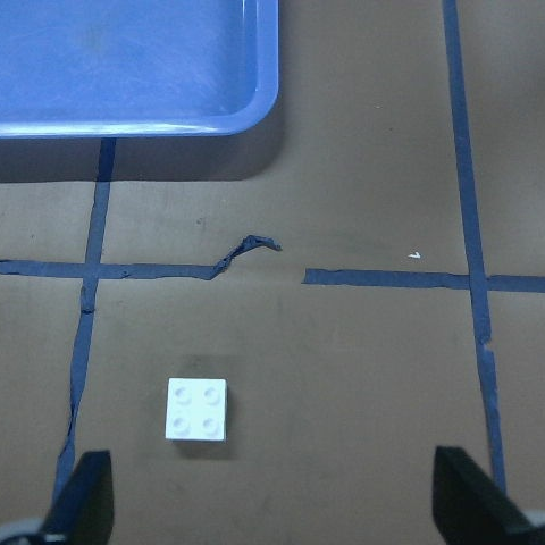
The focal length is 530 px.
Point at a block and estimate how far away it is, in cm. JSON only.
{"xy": [196, 400], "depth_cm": 28.8}
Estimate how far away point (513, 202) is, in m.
0.334
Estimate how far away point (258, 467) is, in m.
0.294
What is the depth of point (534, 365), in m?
0.302
